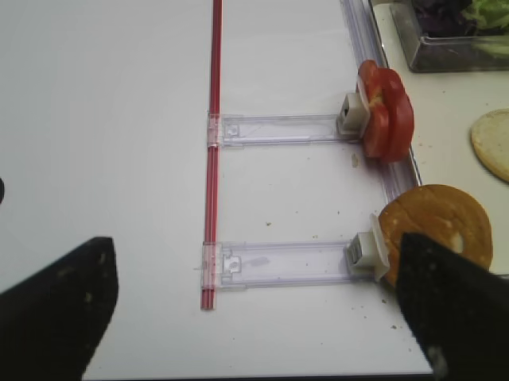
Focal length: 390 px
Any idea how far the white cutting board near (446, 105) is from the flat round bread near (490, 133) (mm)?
approx. 50 mm

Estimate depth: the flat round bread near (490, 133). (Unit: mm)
approx. 391 mm

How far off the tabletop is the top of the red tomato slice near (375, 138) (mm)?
approx. 60 mm

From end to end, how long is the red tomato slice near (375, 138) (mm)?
approx. 49 mm

